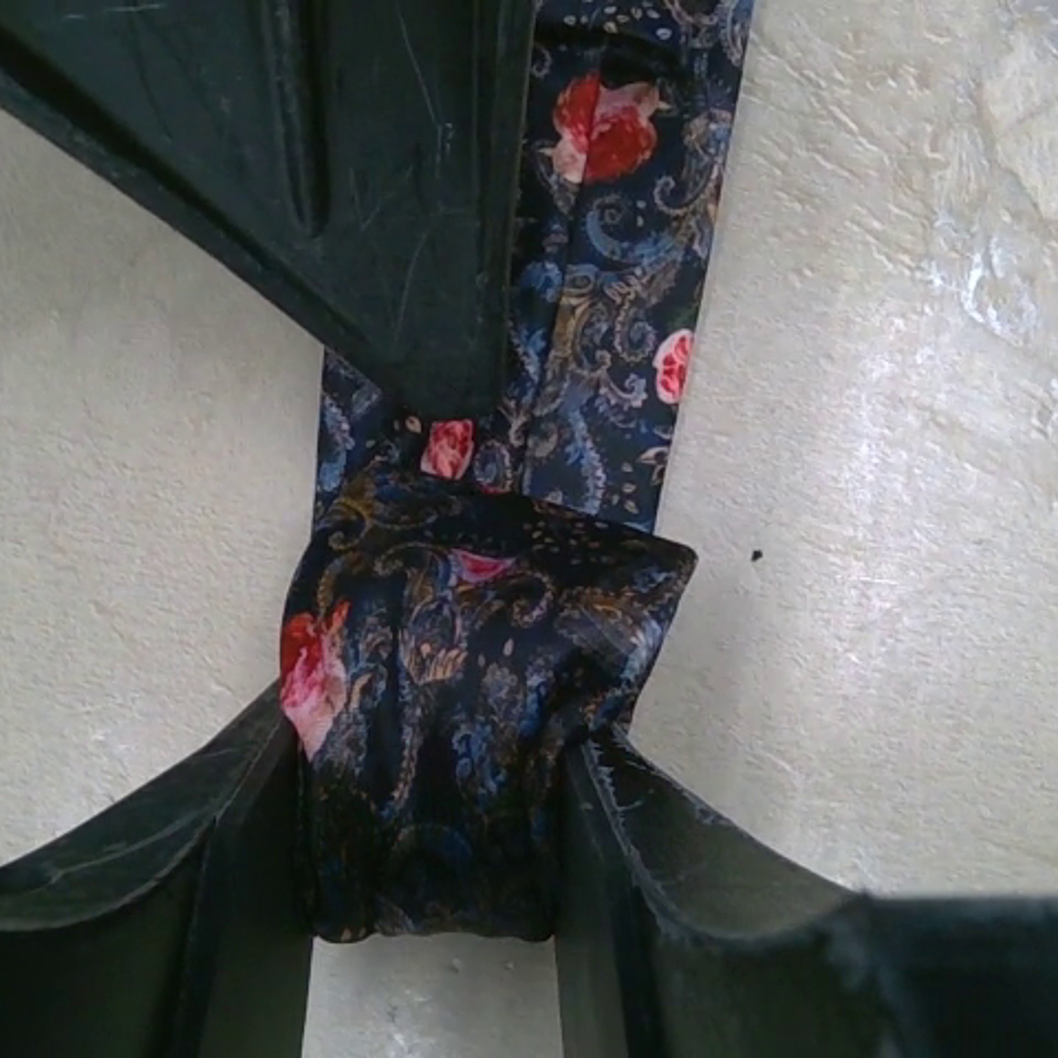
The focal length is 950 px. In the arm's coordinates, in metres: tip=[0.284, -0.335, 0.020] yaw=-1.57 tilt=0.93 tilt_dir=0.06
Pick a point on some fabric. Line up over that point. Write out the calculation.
Fabric: at (452, 677)
Spot straight below the gripper: (440, 689)
Error right in the picture ≈ 0.005 m
Error up in the picture ≈ 0.004 m
Picture right, in the arm's axes = (cos(yaw), sin(yaw)) = (cos(-1.57), sin(-1.57)) = (0.001, -1.000)
Picture up, in the arm's axes = (-sin(yaw), cos(yaw)) = (1.000, 0.001)
Move = error right × picture right + error up × picture up = 0.005 × (0.001, -1.000) + 0.004 × (1.000, 0.001) = (0.004, -0.005) m
New position = tip + move = (0.284, -0.335) + (0.004, -0.005) = (0.288, -0.340) m
Length of the move = √(0.004² + (-0.005)²) = 0.006 m
Lined up before moving (within 0.02 m)? 0.006 < 0.02, so yes
